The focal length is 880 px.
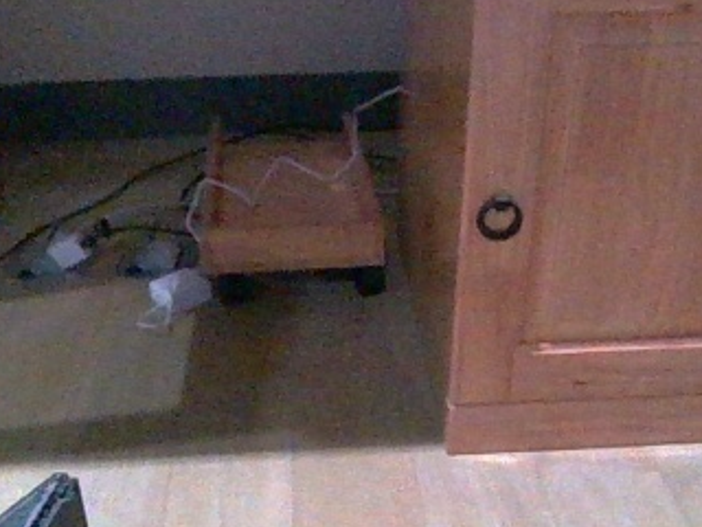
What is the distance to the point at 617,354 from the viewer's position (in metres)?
0.887

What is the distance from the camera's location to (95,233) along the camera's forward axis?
4.655 ft

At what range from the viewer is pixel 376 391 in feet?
3.415

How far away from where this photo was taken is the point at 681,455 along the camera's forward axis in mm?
912

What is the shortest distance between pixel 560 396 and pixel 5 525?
0.867 metres

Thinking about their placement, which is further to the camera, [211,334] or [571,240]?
[211,334]

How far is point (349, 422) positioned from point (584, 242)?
0.343 metres

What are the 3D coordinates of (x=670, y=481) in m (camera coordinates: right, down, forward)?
(0.328, 0.224, 0.880)

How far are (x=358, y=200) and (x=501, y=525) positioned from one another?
0.608 m

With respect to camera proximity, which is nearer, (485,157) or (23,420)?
(485,157)

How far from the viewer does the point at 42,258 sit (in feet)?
4.491

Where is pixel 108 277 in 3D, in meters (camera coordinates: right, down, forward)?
(-0.360, 0.022, 1.303)

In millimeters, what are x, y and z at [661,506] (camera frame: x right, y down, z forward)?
(308, 241, 850)

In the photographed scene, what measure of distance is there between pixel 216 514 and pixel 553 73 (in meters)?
0.528

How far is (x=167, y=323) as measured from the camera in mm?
1186

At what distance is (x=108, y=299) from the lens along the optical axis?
4.095 feet

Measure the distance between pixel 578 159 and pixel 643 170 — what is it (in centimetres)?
6.4

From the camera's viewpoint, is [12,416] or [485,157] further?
[12,416]

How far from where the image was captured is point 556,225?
32.09 inches

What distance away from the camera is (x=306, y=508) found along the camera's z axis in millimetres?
872

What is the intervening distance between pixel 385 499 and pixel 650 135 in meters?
0.434
